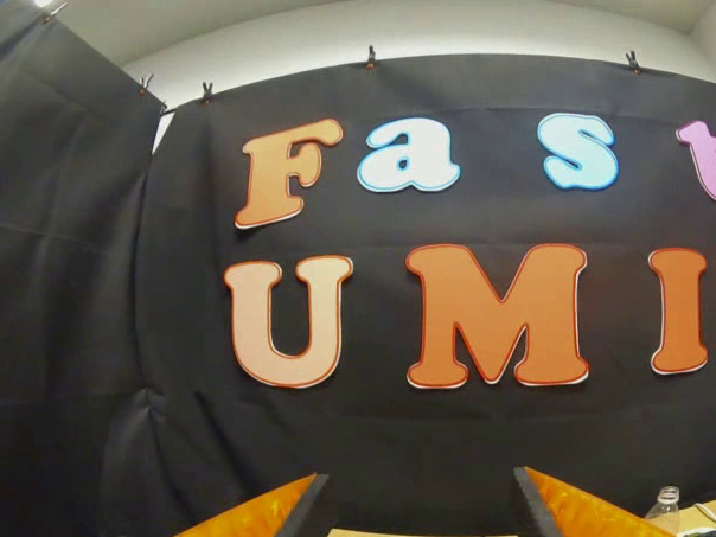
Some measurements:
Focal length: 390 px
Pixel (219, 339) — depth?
76.9 centimetres.
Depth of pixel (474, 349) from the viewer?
60.1 centimetres.
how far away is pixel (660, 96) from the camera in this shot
65.1 centimetres.
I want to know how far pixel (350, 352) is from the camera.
67.3 centimetres.
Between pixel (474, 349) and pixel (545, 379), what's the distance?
14.1 centimetres.
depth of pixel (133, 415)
65.7 centimetres.
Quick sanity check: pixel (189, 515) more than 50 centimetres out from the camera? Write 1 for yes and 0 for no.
1
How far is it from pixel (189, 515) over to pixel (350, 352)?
62.6 centimetres.
